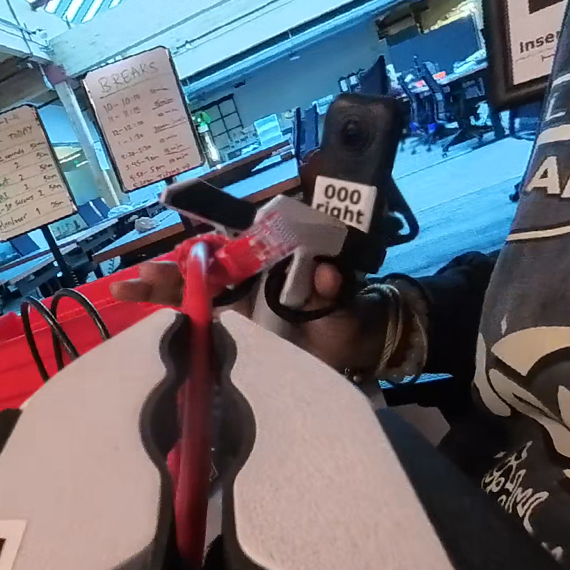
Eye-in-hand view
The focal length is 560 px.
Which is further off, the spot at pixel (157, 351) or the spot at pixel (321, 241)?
the spot at pixel (321, 241)

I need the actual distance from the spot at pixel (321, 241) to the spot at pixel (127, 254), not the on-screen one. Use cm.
183.9 cm

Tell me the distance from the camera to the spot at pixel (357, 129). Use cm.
35.2 cm

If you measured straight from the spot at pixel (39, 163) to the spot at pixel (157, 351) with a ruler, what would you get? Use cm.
165.6 cm

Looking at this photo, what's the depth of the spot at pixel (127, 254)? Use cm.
199.5 cm

